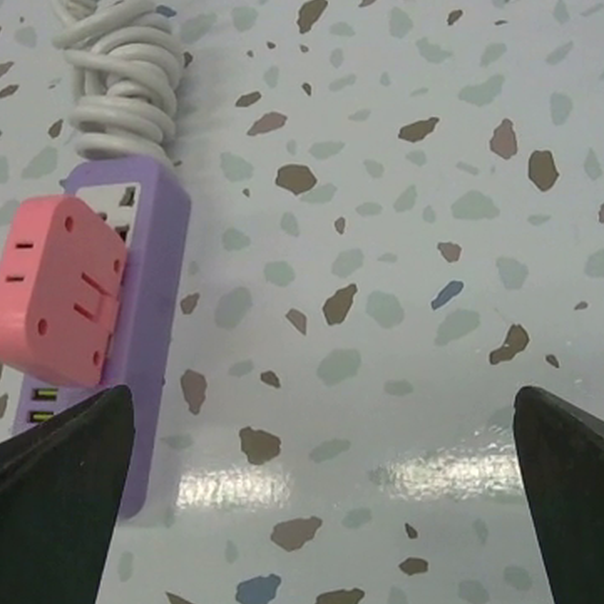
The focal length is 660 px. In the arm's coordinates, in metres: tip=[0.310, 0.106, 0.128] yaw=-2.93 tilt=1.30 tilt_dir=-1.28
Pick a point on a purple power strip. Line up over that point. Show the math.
Purple power strip: at (134, 363)
Going straight down, the gripper lands at: (407, 488)
Error right in the image ≈ -0.106 m
Error up in the image ≈ 0.050 m
Image right, in the arm's axes = (cos(yaw), sin(yaw)) = (cos(-2.93), sin(-2.93)) = (-0.978, -0.210)
Image up, in the arm's axes = (-sin(yaw), cos(yaw)) = (0.210, -0.978)
Move = error right × image right + error up × image up = -0.106 × (-0.978, -0.210) + 0.050 × (0.210, -0.978) = (0.114, -0.027) m
Target = tip + move = (0.310, 0.106) + (0.114, -0.027) = (0.424, 0.079) m
Distance to move = √(0.114² + (-0.027)²) = 0.117 m
Lined up before moving (within 0.02 m)? 0.117 ≥ 0.02, so no
